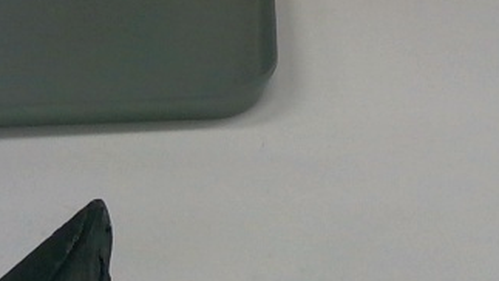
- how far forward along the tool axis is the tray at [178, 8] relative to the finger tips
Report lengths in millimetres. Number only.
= 315
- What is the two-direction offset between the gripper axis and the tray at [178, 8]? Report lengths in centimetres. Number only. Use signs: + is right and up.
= (-10.0, -10.5)
